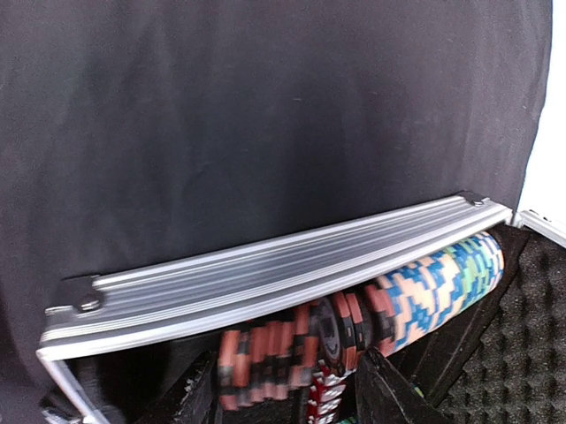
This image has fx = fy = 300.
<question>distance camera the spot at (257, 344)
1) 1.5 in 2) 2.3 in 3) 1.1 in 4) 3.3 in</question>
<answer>4</answer>
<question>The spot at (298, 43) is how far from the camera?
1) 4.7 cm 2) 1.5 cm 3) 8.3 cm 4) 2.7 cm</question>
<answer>3</answer>
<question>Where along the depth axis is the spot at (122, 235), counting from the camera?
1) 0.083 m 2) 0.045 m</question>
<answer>1</answer>
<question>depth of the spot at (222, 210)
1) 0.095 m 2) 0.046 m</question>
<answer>1</answer>
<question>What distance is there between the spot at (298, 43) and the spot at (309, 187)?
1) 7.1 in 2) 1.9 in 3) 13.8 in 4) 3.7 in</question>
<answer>2</answer>
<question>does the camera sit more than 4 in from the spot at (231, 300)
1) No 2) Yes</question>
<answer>1</answer>
